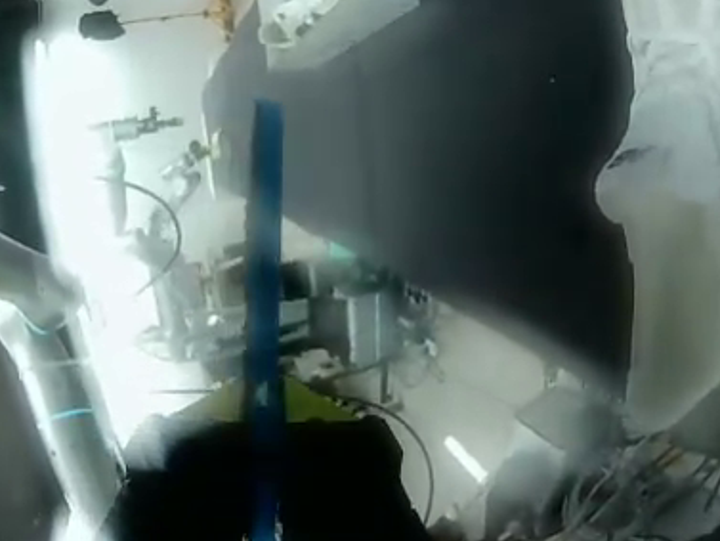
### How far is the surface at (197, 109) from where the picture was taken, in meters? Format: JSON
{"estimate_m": 4.01}

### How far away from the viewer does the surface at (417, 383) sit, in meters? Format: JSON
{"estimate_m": 2.19}

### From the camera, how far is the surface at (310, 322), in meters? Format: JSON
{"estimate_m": 2.31}

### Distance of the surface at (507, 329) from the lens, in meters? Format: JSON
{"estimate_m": 0.44}

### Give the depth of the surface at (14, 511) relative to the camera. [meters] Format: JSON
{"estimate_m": 2.11}

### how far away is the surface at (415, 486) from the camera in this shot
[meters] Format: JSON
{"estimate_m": 2.33}

